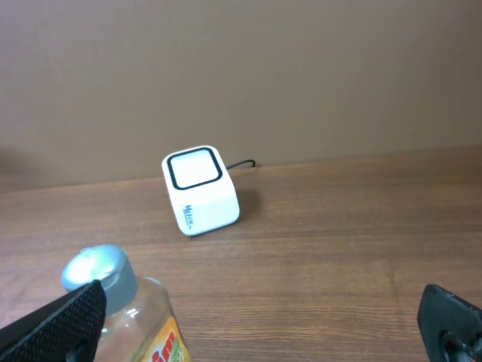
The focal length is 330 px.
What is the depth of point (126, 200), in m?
0.60
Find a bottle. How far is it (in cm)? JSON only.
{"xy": [141, 337], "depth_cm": 16.9}
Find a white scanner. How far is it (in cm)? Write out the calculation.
Pixel: (201, 189)
Endpoints: (169, 198), (230, 180)
Size in the image = √((230 - 169)² + (198 - 180)²) = 64 px
Physical size ≈ 8.8 cm
Distance from the camera = focal length · physical size / size in the image = 330 · 8.8 / 64 = 45.4 cm
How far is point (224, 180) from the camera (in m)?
0.47
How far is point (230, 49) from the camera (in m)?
0.54
